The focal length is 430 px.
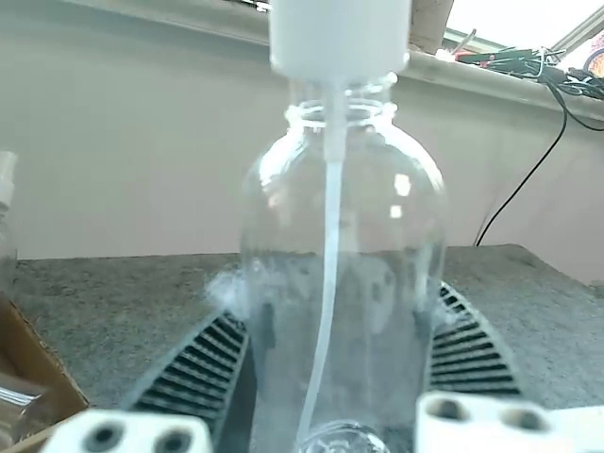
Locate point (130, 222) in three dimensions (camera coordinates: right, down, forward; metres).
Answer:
(-0.178, -0.005, 0.443)

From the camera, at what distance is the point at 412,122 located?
0.551m

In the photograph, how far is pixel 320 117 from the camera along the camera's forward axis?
0.288ft

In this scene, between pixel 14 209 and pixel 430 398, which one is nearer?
pixel 430 398

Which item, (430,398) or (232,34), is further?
(232,34)

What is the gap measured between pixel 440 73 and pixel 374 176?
50.6cm

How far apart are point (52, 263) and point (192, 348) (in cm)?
38.0

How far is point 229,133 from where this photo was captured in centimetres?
45.0

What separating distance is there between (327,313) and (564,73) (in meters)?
0.701

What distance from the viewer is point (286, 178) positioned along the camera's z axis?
0.091 m

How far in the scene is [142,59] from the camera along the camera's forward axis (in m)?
0.387

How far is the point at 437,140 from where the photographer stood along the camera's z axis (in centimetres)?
58.1

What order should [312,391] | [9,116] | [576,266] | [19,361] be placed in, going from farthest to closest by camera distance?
[576,266], [9,116], [19,361], [312,391]

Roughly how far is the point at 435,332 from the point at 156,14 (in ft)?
1.187

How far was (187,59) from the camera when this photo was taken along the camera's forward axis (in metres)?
0.403

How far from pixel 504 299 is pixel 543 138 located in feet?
0.982

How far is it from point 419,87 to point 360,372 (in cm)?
50.1

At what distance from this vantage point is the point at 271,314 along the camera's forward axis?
0.102m

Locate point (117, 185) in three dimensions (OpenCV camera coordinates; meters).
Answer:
(-0.183, -0.041, 0.423)

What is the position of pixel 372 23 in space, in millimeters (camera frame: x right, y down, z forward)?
(13, -38, 79)

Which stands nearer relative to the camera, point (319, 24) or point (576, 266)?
point (319, 24)

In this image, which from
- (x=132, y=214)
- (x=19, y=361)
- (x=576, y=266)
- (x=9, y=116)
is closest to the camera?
(x=19, y=361)

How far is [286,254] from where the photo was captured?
0.094m
